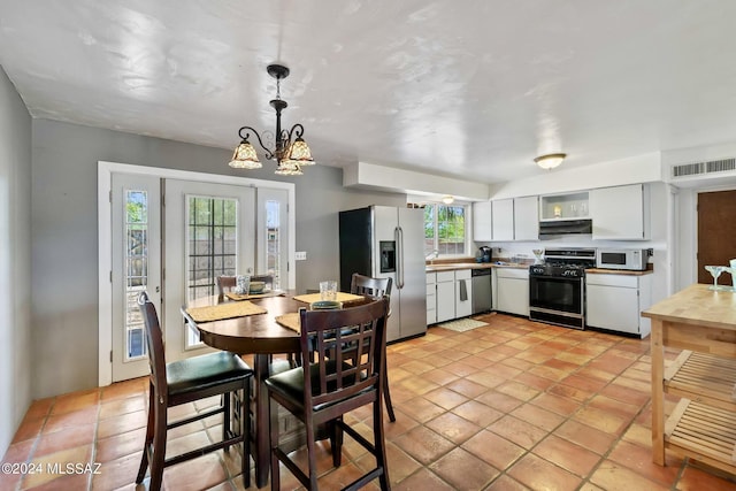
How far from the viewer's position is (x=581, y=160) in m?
4.33

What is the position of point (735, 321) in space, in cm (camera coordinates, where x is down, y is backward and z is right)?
(38, -162, 182)

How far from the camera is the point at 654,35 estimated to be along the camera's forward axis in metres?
1.73

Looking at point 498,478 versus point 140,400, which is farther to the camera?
point 140,400

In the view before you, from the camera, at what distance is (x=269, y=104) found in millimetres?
2463

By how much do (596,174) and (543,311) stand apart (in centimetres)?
210

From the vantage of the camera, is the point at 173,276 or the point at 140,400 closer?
the point at 140,400

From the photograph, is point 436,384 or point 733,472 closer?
point 733,472

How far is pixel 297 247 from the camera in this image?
414cm

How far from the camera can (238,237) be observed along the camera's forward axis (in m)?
3.69

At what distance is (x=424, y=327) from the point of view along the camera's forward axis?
14.5 ft

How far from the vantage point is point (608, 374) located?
10.1ft

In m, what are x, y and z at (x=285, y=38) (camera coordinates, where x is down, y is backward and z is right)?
(-1.08, -1.71, -0.43)

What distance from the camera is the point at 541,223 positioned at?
17.4 feet

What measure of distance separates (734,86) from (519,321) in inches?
143

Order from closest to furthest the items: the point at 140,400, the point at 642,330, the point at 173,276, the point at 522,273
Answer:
the point at 140,400 < the point at 173,276 < the point at 642,330 < the point at 522,273

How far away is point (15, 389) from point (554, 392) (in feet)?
13.2

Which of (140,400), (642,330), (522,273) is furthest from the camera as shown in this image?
(522,273)

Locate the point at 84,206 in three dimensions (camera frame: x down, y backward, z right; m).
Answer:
(-0.35, -2.90, -2.51)

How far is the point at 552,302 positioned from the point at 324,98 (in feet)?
14.4

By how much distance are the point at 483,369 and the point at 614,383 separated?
1093 millimetres

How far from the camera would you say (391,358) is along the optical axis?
359 centimetres

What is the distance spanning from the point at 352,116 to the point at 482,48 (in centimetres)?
124
